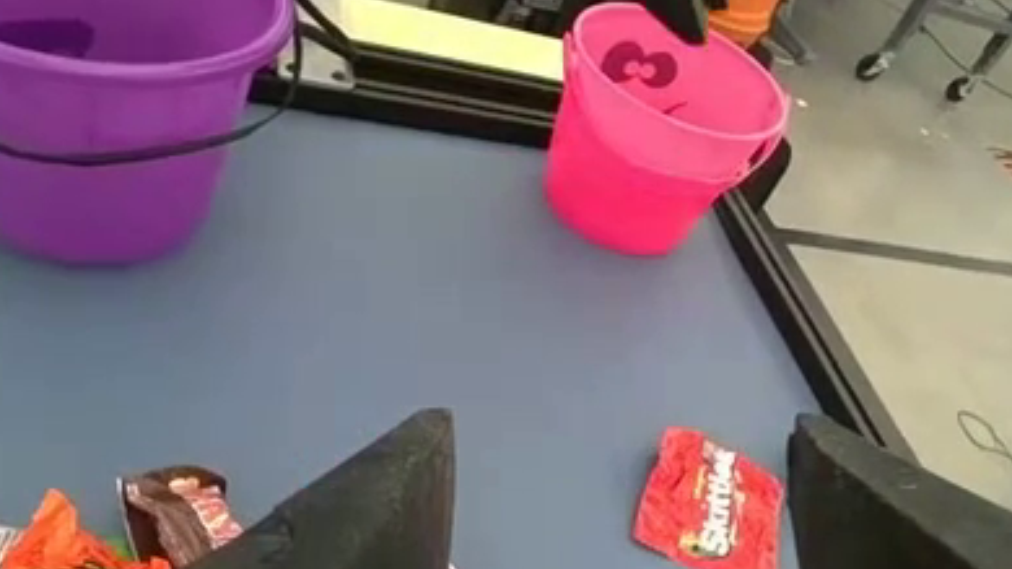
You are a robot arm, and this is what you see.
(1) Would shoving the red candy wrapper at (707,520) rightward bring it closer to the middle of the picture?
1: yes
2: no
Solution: 2
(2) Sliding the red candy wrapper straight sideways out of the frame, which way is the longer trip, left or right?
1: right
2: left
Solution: 2
